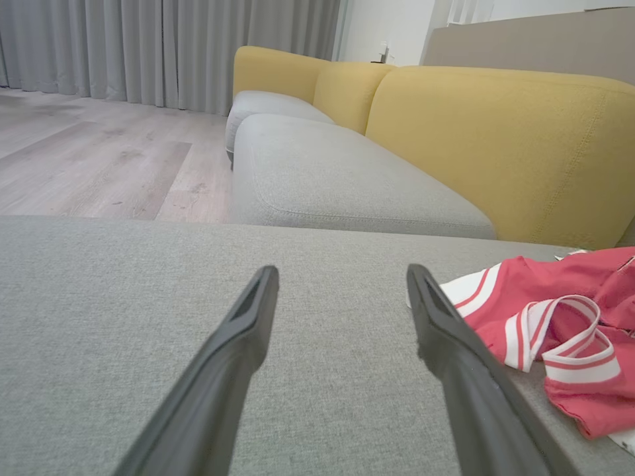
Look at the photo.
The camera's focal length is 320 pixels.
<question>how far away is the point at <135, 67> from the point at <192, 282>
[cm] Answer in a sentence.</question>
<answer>In the real scene, the point at <192, 282> and the point at <135, 67> are separated by 361.8 cm, point to point.</answer>
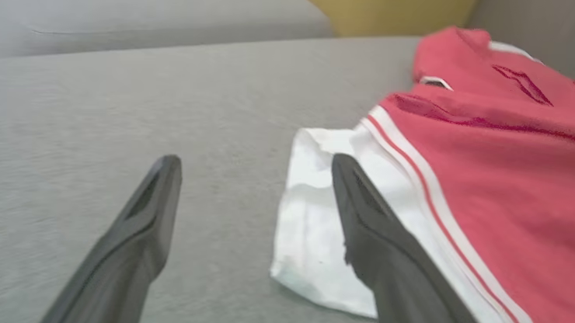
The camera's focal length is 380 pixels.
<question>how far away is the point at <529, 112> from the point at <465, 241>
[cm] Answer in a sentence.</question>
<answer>In the real scene, the point at <465, 241> and the point at <529, 112> are separated by 9.2 cm, point to point.</answer>
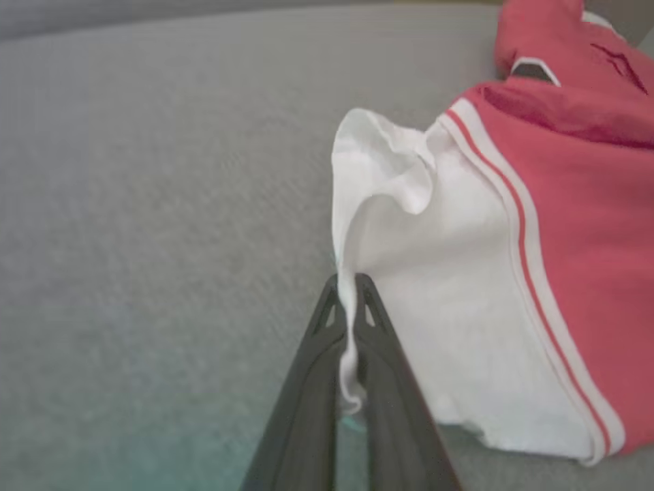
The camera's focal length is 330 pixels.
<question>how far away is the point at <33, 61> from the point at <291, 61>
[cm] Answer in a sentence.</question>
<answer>In the real scene, the point at <291, 61> and the point at <33, 61> are separated by 14.0 cm, point to point.</answer>
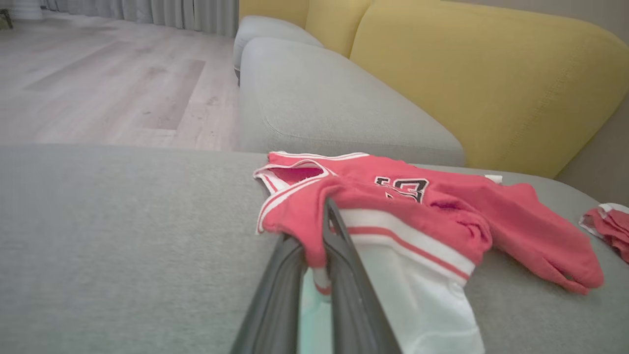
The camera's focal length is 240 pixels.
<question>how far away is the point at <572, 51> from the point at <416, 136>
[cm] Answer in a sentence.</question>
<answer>In the real scene, the point at <416, 136> and the point at <572, 51> are separated by 36.4 cm, point to point.</answer>
